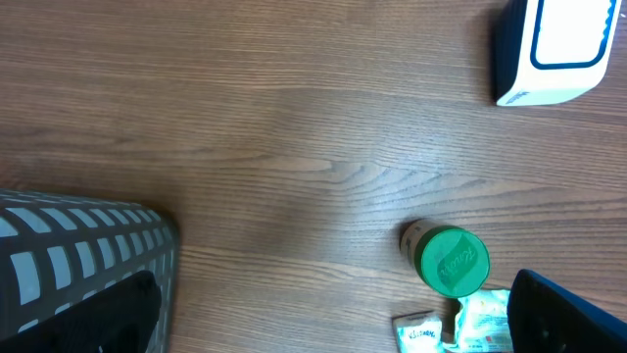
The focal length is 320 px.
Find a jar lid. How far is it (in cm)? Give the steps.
Pixel: (456, 255)
Endpoints: (431, 239), (479, 287)
Span in pixels = sqrt((479 - 431)**2 + (287 - 239)**2) = 68 px
True span ~ 6.4 cm
Distance = focal length * true span / span in pixels = 320 * 6.4 / 68 = 30.1 cm
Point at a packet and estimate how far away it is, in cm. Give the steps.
Pixel: (416, 327)
Endpoints: (395, 334), (440, 331)
Span in pixels = sqrt((440 - 395)**2 + (334 - 331)**2) = 45 px
True span ~ 5.0 cm
Distance = focal length * true span / span in pixels = 320 * 5.0 / 45 = 35.6 cm
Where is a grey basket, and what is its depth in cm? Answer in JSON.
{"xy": [79, 241], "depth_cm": 20.1}
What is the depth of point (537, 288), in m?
0.077
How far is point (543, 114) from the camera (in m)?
0.379
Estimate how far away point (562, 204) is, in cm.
37.6
